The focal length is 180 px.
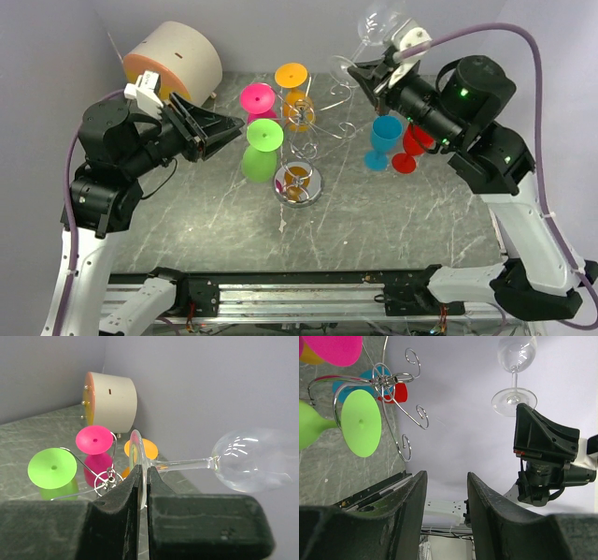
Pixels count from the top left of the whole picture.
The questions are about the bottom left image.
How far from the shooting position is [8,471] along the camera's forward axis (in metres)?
0.601

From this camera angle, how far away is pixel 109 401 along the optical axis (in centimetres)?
66.2

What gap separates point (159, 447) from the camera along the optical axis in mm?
886

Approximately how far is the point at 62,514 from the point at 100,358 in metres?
0.960

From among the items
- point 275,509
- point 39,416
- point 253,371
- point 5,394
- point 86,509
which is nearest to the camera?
point 86,509

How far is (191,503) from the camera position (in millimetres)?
34

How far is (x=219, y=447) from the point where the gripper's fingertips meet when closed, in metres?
0.076

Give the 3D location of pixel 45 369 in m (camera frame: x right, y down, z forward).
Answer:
(-0.421, -0.301, 0.712)

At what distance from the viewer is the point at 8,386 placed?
65.6cm

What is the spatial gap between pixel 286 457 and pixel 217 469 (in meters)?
0.064

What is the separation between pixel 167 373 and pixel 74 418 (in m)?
0.473

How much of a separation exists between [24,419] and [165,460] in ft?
2.071

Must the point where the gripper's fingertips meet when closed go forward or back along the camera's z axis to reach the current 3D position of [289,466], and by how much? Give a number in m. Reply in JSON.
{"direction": "forward", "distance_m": 0.020}

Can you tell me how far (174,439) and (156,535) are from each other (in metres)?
0.777

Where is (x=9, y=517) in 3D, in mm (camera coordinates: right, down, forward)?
(-25, 12, 32)

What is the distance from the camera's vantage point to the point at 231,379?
545 millimetres

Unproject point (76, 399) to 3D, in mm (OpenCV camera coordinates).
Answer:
(-387, -239, 928)

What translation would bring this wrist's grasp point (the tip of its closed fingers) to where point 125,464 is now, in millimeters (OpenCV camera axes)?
(-114, 57, 632)

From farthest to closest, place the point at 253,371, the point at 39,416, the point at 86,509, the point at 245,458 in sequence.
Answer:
1. the point at 39,416
2. the point at 253,371
3. the point at 245,458
4. the point at 86,509

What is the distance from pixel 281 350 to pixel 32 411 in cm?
91.2

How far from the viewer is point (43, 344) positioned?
0.644 metres

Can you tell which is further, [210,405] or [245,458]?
[210,405]

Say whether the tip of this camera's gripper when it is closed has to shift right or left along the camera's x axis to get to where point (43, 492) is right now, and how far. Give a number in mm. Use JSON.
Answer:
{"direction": "left", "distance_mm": 212}

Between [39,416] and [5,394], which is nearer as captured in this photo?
[5,394]

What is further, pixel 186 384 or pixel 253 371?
pixel 186 384

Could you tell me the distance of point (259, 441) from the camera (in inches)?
6.76

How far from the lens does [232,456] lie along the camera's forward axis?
17.1 cm
